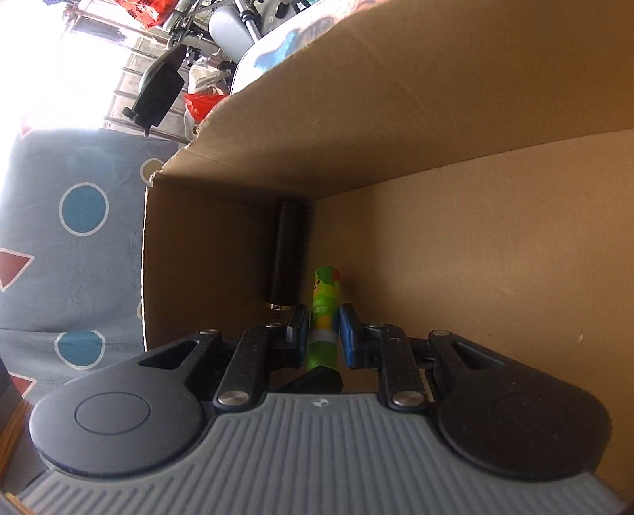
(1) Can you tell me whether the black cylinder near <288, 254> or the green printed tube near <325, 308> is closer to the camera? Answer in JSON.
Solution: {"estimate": "green printed tube"}
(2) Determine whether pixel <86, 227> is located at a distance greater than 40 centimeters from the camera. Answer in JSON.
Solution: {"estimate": true}
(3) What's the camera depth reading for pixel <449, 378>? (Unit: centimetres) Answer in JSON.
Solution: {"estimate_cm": 6.5}
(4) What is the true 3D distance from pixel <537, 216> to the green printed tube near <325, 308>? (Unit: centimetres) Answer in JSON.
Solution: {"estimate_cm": 12.8}
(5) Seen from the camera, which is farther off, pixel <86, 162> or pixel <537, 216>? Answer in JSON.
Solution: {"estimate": "pixel <86, 162>"}
